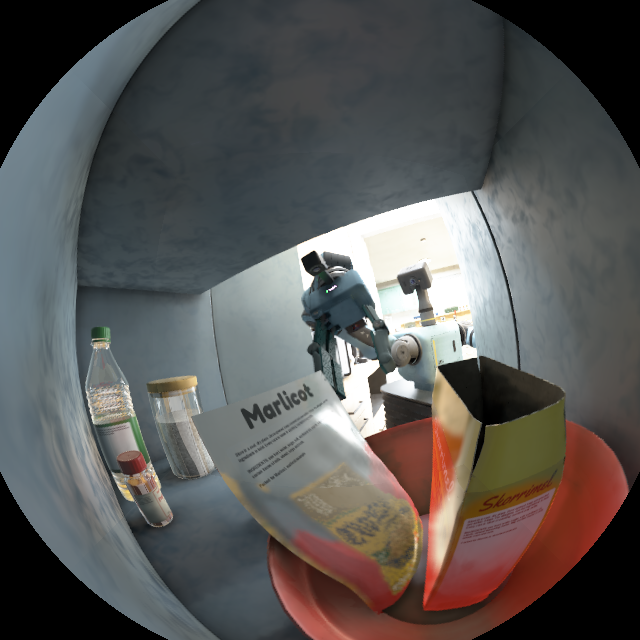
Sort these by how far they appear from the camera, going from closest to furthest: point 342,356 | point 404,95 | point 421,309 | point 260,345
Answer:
1. point 404,95
2. point 260,345
3. point 421,309
4. point 342,356

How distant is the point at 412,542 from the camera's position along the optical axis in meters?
0.08

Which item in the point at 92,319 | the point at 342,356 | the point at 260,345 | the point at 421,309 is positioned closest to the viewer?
the point at 92,319

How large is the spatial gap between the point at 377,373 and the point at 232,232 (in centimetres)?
159.2

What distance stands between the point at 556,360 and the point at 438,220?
134.67 inches

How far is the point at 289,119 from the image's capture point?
112mm

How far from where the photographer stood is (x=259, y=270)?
0.66 metres

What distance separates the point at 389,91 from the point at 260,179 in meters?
0.15

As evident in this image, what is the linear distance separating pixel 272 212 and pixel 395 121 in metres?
0.18

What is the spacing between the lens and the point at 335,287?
0.29 meters

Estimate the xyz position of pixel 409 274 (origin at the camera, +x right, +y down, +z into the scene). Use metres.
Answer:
(0.327, -0.166, 0.722)

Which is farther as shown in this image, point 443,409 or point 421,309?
point 421,309

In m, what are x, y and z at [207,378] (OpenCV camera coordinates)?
(-0.286, 0.149, 0.477)

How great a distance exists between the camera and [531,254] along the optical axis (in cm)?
14.2

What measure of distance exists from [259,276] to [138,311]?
0.39m

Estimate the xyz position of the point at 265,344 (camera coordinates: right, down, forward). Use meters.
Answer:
(-0.165, 0.074, 0.628)

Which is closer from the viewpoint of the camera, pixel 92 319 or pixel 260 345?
pixel 92 319

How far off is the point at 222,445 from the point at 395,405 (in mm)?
849

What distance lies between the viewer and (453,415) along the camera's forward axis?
0.07 meters

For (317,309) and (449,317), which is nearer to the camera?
(317,309)

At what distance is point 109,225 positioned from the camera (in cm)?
14.6

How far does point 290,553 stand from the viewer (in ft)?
0.23

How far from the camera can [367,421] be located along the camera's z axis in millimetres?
932
